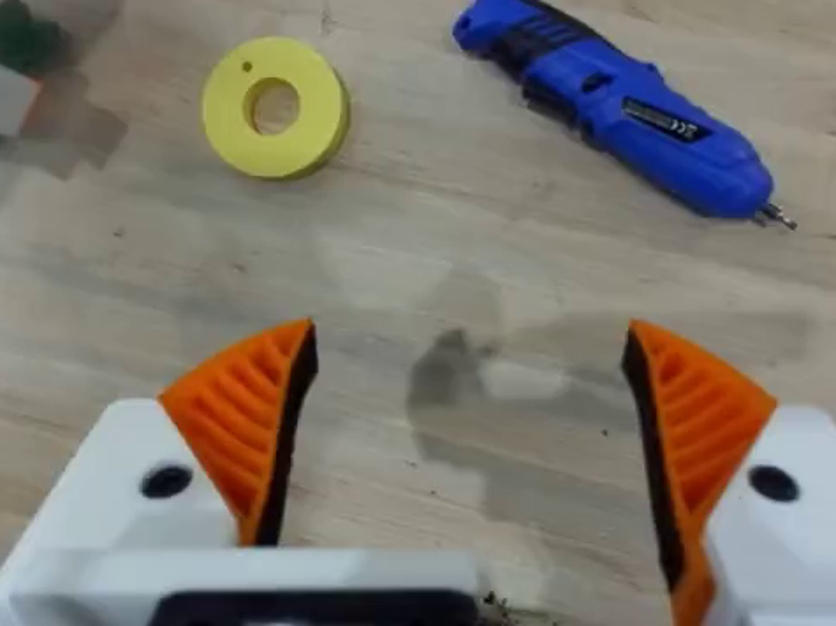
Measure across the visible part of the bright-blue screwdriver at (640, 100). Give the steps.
Real span ≈ 5.3 cm
Opposite edges: (606, 152), (659, 73)
Apparent span = √((659 − 606)² + (152 − 73)²) = 95 px
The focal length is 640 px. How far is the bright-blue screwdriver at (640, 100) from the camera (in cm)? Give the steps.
Depth = focal length × real span ÷ apparent span = 640 × 5.3 ÷ 95 = 35.7 cm
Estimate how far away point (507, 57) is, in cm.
38.2
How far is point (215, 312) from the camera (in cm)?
41.7
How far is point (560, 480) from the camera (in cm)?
39.9
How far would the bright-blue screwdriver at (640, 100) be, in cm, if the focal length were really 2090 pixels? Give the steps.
Depth = focal length × real span ÷ apparent span = 2090 × 5.3 ÷ 95 = 116.6 cm
